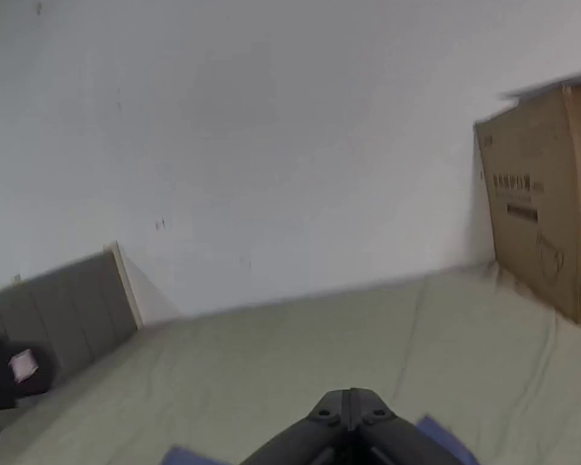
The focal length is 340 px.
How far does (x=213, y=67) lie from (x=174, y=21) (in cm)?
31.0

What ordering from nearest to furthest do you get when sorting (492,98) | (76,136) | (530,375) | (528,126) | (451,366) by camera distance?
1. (530,375)
2. (451,366)
3. (528,126)
4. (492,98)
5. (76,136)

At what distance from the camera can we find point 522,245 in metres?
0.808

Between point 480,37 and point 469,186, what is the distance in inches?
22.00

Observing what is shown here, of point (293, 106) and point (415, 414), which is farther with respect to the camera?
point (293, 106)

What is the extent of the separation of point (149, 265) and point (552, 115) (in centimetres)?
148.3

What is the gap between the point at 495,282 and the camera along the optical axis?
0.877 m

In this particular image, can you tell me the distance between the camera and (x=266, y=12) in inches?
44.44

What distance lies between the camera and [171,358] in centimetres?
96.2

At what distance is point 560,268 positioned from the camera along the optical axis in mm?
594

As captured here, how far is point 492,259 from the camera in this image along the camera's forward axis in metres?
1.091

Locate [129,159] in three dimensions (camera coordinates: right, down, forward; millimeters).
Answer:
(-689, -309, 1353)

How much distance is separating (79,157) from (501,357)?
1.754 meters

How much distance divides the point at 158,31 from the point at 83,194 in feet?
2.607

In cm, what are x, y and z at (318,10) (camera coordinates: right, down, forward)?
(7.1, -81.1, 108.5)

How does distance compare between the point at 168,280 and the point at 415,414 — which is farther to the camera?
the point at 168,280

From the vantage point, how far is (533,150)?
649 millimetres

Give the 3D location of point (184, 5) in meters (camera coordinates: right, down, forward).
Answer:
(-0.471, -0.931, 1.194)

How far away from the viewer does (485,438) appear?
0.356m

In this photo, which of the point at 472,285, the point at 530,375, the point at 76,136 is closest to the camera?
the point at 530,375

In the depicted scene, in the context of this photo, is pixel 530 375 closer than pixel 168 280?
Yes

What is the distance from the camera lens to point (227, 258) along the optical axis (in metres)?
1.318

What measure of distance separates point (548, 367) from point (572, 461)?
0.224 m
